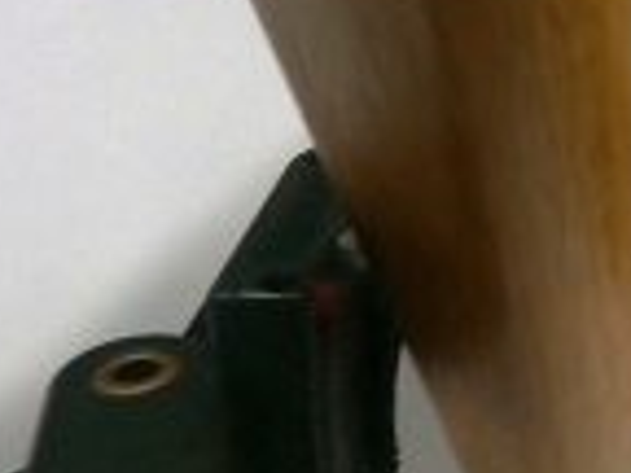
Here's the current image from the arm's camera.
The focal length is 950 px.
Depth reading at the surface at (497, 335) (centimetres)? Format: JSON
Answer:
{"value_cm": 7.1}
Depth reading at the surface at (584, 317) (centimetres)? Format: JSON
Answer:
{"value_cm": 6.6}
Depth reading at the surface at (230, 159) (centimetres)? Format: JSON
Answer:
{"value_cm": 23.9}
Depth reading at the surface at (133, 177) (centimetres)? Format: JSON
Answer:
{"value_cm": 23.2}
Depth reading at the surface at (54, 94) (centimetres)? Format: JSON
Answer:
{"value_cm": 25.0}
